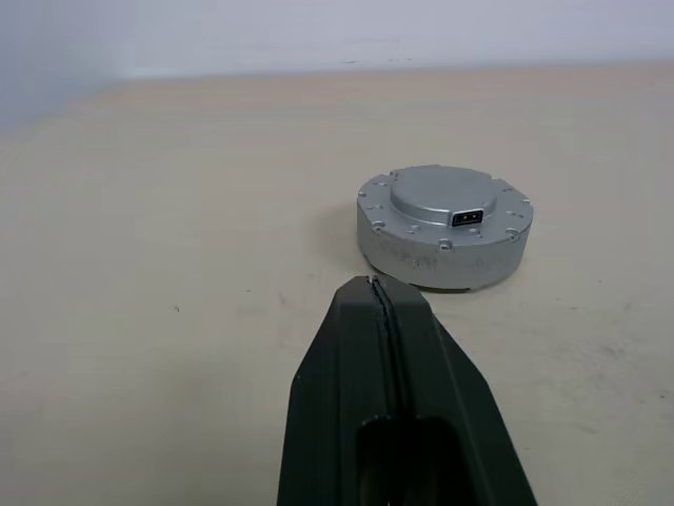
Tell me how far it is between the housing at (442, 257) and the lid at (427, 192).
1.5 inches
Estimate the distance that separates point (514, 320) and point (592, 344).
1.2 inches
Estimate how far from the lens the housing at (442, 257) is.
7.3 inches
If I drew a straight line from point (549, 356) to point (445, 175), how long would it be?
4.1 inches
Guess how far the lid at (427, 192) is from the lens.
8.1 inches
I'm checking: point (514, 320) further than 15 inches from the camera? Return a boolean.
false
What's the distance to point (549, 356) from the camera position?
6.4 inches
